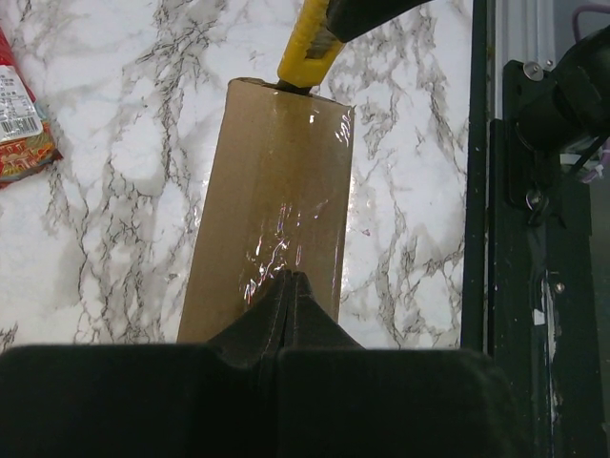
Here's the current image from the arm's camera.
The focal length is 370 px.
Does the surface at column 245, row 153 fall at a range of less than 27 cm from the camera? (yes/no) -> Yes.
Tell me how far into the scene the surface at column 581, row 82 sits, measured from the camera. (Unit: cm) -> Roughly 33.7 cm.
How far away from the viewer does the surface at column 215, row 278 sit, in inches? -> Roughly 5.8 in.
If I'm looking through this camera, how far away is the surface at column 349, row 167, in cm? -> Roughly 17.5 cm.
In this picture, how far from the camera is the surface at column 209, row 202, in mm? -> Roughly 154 mm.
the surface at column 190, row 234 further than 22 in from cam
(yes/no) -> No.
